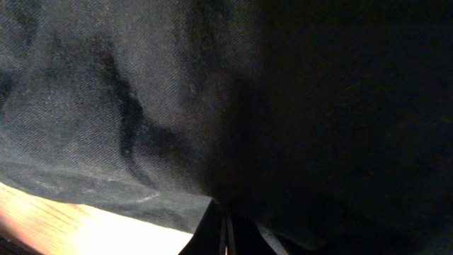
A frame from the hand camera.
To line up on the black cloth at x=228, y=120, the camera view shows the gripper should go up.
The black cloth has a depth from the camera of 3.3 in.
